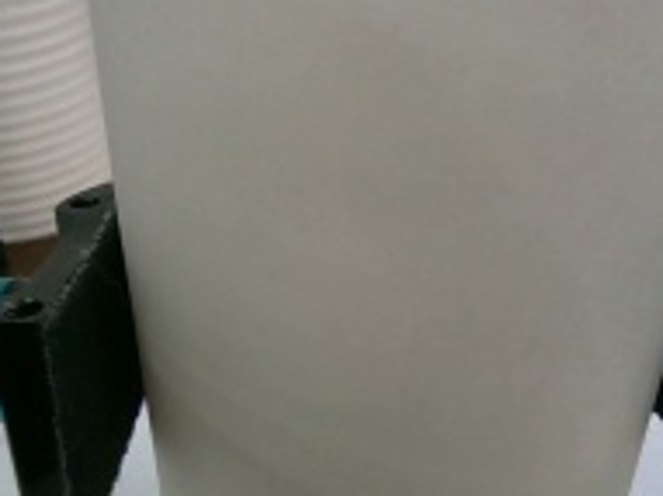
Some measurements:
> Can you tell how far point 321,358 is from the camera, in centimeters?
Close to 6.4 centimeters.
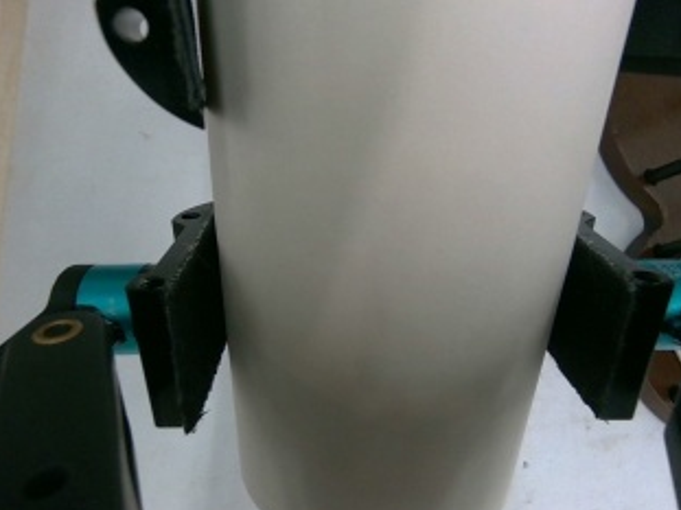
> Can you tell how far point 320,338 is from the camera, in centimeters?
Close to 6.2 centimeters.
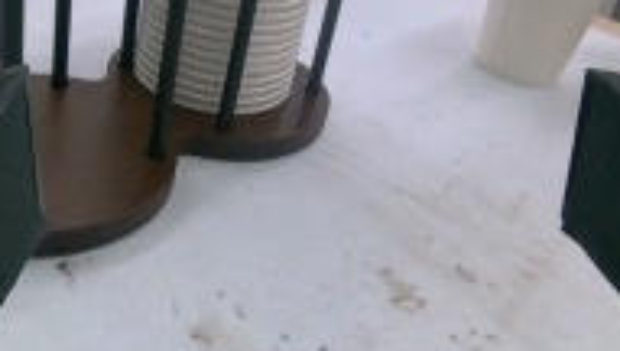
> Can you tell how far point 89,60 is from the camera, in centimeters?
Close to 34.7 centimeters.
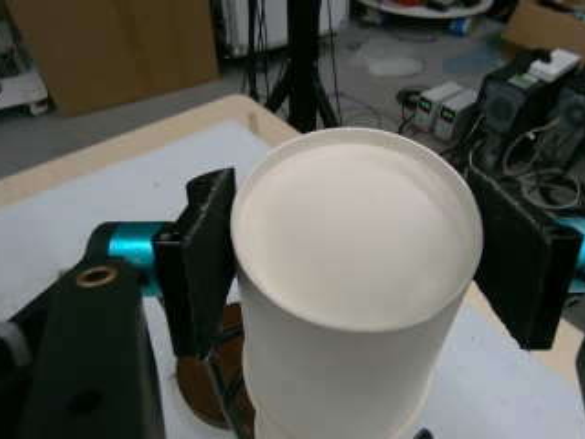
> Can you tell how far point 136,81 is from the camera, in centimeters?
Close to 180.6 centimeters.
